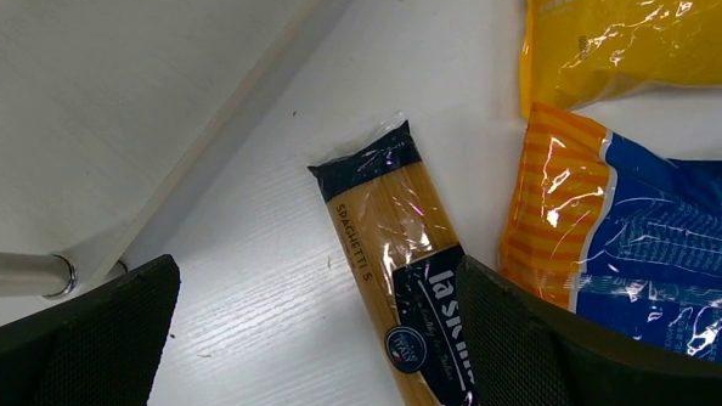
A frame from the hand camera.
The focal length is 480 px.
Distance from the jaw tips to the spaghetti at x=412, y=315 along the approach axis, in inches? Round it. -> 3 inches.
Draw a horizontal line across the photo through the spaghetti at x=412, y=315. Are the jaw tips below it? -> No.
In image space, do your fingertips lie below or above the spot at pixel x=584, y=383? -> Above.
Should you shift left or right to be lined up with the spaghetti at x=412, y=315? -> Right.
